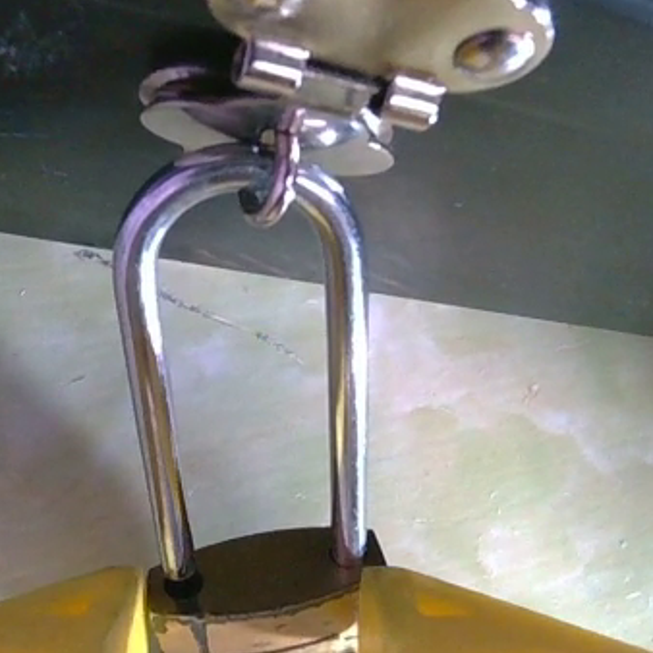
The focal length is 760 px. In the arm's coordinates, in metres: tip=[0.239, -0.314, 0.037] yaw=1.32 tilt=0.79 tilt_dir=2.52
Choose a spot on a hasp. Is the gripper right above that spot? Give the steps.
Hasp: pixel (379, 12)
Spot straight below the gripper: (249, 556)
Error right in the picture ≈ -0.010 m (measured in the arm's xy plane; from this camera angle, the point appears right of the landing spot)
Error up in the picture ≈ 0.042 m
Picture right, in the arm's axes = (cos(yaw), sin(yaw)) = (cos(1.32), sin(1.32)) = (0.248, 0.969)
Picture up, in the arm's axes = (-sin(yaw), cos(yaw)) = (-0.969, 0.248)
Move = error right × picture right + error up × picture up = -0.010 × (0.248, 0.969) + 0.042 × (-0.969, 0.248) = (-0.043, 0.001) m
Target = tip + move = (0.239, -0.314) + (-0.043, 0.001) = (0.196, -0.313) m
Distance to move = √((-0.043)² + 0.001²) = 0.043 m
Lined up (within 0.02 m)? 0.043 ≥ 0.02, so no
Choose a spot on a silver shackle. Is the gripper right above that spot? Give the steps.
Silver shackle: pixel (151, 379)
Spot straight below the gripper: (249, 556)
Error right in the picture ≈ -0.015 m
Error up in the picture ≈ 0.020 m
Picture right, in the arm's axes = (cos(yaw), sin(yaw)) = (cos(1.32), sin(1.32)) = (0.248, 0.969)
Picture up, in the arm's axes = (-sin(yaw), cos(yaw)) = (-0.969, 0.248)
Move = error right × picture right + error up × picture up = -0.015 × (0.248, 0.969) + 0.020 × (-0.969, 0.248) = (-0.023, -0.010) m
Target = tip + move = (0.239, -0.314) + (-0.023, -0.010) = (0.216, -0.324) m
Distance to move = √((-0.023)² + (-0.010)²) = 0.025 m
Lined up (within 0.02 m)? 0.025 ≥ 0.02, so no
